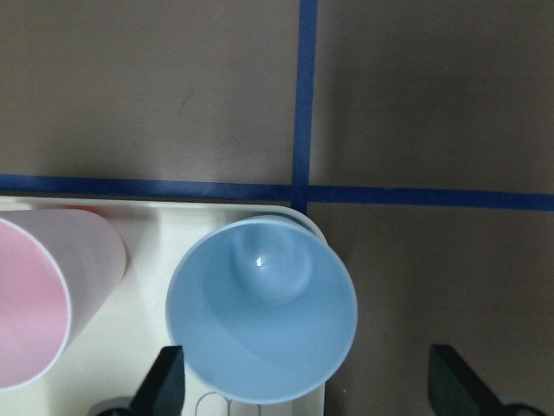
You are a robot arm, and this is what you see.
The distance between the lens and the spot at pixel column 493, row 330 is 24.7 cm.
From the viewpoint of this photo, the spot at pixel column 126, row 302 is 24.8 cm away.
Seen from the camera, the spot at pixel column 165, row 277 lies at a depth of 24.6 cm.
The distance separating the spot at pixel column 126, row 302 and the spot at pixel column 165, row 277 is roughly 2.9 cm.
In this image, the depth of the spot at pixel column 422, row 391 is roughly 25.3 cm.
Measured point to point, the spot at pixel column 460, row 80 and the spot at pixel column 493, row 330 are 15.2 cm apart.
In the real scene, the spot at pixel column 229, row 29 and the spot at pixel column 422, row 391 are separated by 24.8 cm, point to point.
